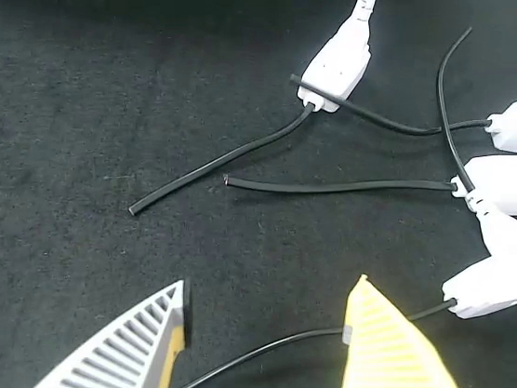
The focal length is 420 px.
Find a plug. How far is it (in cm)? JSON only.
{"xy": [483, 288], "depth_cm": 18.7}
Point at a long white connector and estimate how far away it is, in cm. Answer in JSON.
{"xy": [336, 70], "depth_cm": 25.9}
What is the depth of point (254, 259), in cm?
21.5
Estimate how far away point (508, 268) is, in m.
0.190
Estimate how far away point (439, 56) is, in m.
0.300
